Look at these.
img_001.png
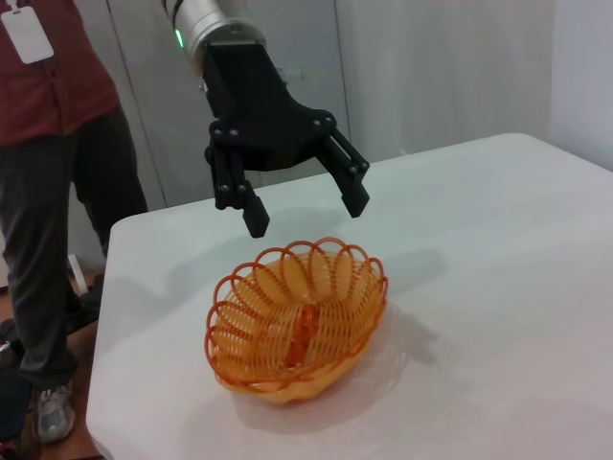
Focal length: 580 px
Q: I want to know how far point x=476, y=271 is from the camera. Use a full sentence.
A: Relative to the camera, point x=476, y=271 sits at a depth of 20.6 inches.
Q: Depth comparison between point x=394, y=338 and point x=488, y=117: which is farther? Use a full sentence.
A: Seen from the camera, of point x=394, y=338 and point x=488, y=117 the further one is point x=488, y=117.
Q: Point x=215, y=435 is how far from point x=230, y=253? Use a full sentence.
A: The distance of point x=230, y=253 from point x=215, y=435 is about 9.7 inches.
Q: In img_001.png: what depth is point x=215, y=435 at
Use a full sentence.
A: Looking through the camera, point x=215, y=435 is about 15.1 inches away.
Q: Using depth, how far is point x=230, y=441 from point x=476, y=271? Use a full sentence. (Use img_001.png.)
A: The straight-line distance between point x=230, y=441 and point x=476, y=271 is 10.5 inches.
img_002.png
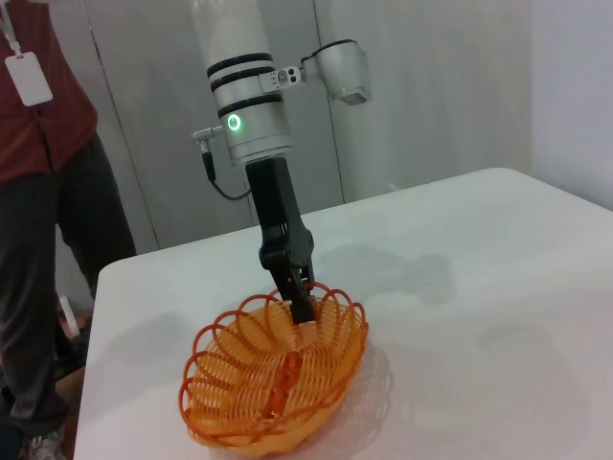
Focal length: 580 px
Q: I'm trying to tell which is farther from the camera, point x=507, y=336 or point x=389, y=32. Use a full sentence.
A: As for point x=507, y=336 and point x=389, y=32, the farther away is point x=389, y=32.
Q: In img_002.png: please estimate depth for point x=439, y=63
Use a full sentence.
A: Point x=439, y=63 appears at a camera distance of 43.1 inches.
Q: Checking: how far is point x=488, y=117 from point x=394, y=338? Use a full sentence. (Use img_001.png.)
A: The 3D distance between point x=488, y=117 and point x=394, y=338 comes to 27.8 inches.
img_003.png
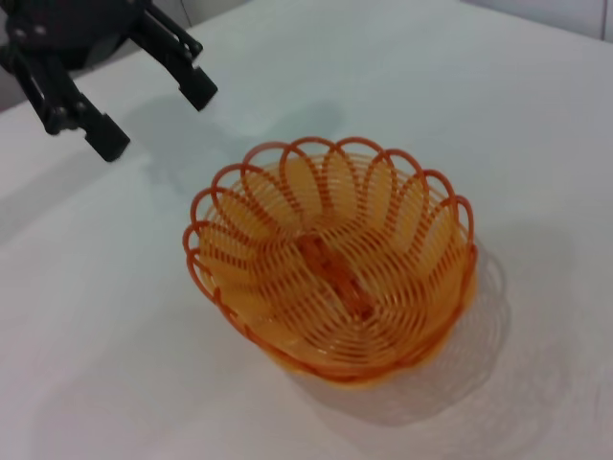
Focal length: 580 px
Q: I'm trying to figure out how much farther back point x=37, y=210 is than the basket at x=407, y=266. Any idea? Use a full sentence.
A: Seen from the camera, point x=37, y=210 lies further off than the basket at x=407, y=266 by about 6.2 inches.
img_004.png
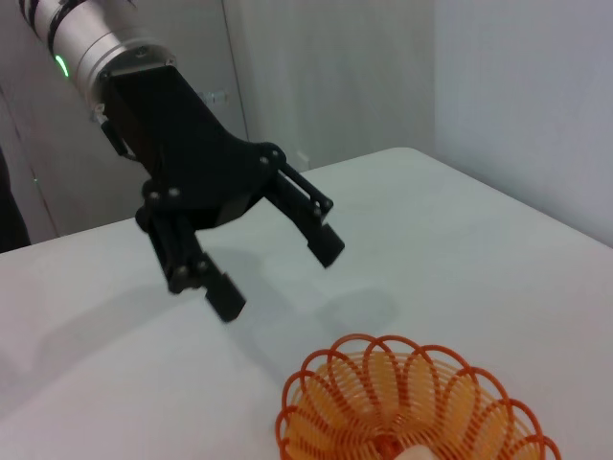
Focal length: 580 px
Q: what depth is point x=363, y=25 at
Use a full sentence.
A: As far as I can tell, point x=363, y=25 is 38.7 inches from the camera.
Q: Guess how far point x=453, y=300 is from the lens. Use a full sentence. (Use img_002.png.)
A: Looking through the camera, point x=453, y=300 is about 21.2 inches away.
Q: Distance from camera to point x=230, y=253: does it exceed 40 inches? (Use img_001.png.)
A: no
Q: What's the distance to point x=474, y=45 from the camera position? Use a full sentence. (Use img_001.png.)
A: Point x=474, y=45 sits 41.2 inches from the camera.
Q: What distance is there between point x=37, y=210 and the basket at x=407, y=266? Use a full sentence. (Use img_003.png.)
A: The estimated distance from the basket at x=407, y=266 to point x=37, y=210 is 12.3 inches.
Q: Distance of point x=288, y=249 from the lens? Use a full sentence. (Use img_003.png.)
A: Point x=288, y=249 lies at roughly 13.1 inches from the camera.
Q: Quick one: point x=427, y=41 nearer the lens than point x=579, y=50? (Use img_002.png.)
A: no
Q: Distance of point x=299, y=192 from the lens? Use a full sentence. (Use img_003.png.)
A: The camera is separated from point x=299, y=192 by 13.9 inches.
